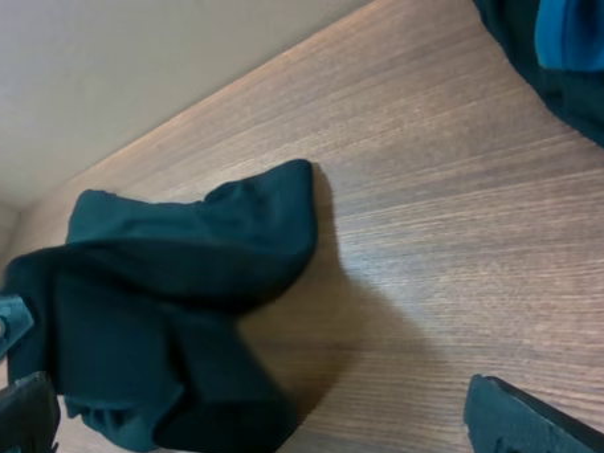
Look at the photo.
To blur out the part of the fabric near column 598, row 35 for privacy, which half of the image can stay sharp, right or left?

left

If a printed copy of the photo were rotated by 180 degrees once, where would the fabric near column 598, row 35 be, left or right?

left

